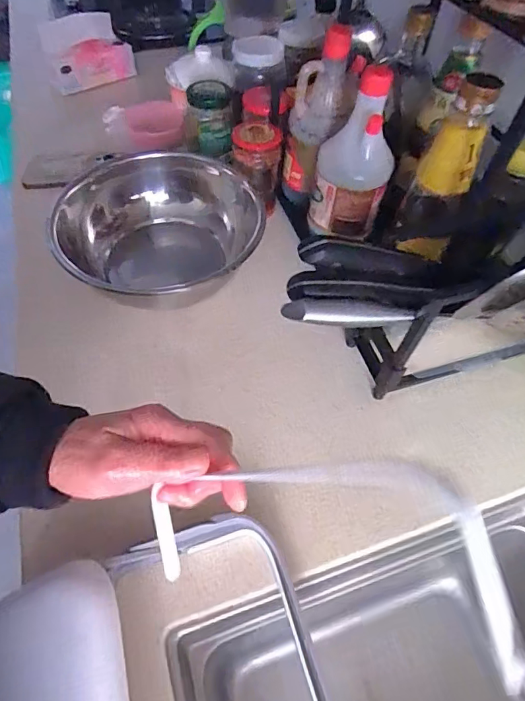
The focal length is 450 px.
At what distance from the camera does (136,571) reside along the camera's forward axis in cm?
39.1

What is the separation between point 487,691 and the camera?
0.575 meters

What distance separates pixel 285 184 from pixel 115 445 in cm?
44.9

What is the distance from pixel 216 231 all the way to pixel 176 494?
0.399 metres

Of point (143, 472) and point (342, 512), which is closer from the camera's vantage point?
point (143, 472)

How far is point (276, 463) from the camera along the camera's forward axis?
461 millimetres

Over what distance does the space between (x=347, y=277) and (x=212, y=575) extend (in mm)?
273

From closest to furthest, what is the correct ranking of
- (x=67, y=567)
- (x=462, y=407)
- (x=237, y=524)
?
(x=67, y=567) < (x=237, y=524) < (x=462, y=407)

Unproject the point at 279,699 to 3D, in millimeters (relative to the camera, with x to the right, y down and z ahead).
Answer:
(15, 378, 545)

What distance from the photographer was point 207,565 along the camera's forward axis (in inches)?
15.94

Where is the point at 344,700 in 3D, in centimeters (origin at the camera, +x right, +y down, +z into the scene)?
(8.5, 37.2, 53.9)

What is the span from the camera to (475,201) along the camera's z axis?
454 mm

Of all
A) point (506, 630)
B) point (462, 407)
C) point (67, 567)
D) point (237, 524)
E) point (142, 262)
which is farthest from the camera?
point (142, 262)

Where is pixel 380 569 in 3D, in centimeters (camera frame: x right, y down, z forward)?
(10.5, 19.5, 44.4)

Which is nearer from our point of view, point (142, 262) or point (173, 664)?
point (173, 664)

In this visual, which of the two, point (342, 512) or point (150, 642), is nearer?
point (150, 642)

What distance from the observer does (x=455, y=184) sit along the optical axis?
420mm

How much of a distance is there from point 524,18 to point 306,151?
260mm

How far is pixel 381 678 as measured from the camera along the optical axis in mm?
559

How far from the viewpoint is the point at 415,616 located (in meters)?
0.585

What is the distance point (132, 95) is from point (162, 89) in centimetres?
6.2

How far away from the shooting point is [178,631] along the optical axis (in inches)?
15.25

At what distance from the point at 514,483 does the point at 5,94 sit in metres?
1.899
